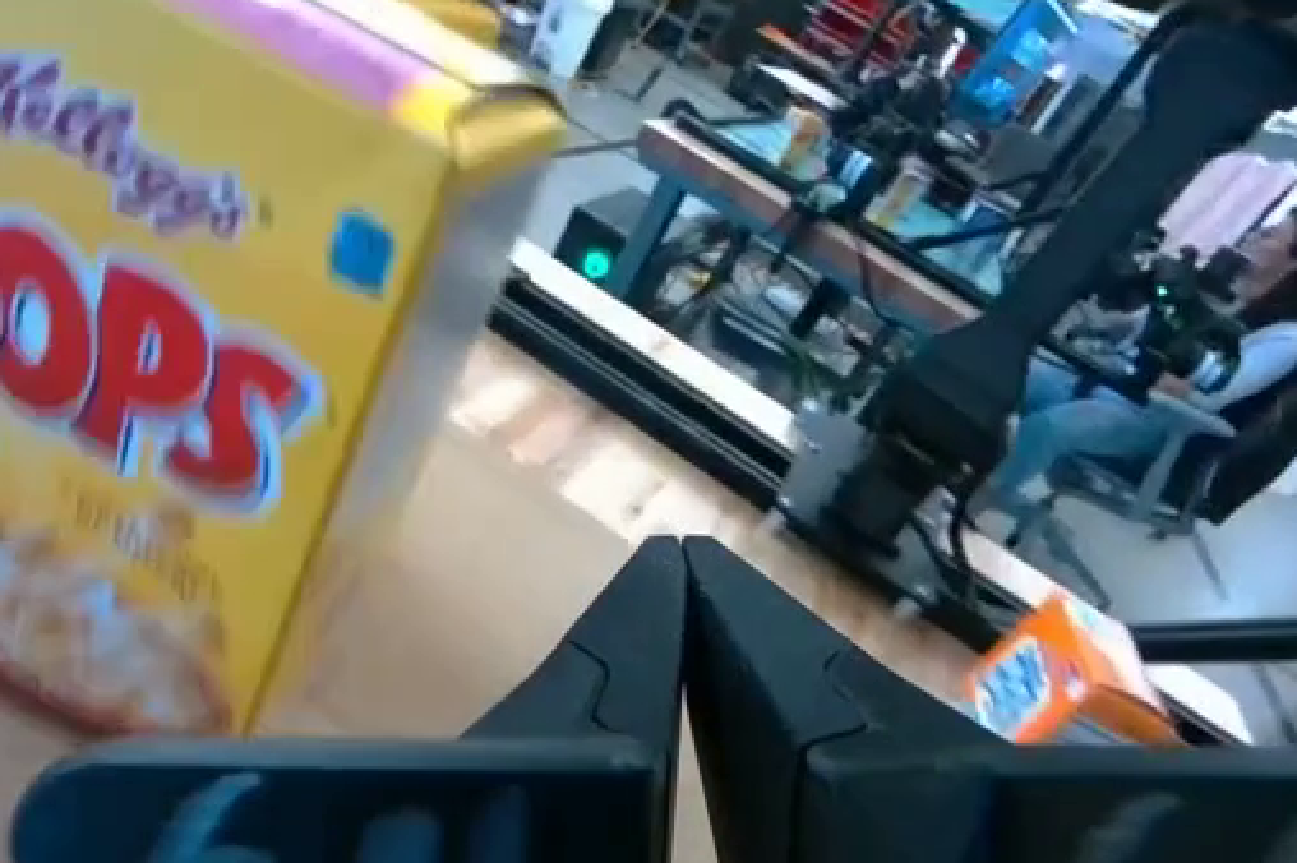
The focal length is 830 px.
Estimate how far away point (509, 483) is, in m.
0.25
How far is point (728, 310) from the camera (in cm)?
270.3
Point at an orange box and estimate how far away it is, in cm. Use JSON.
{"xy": [1058, 682], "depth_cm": 38.5}
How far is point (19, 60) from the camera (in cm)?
9.2
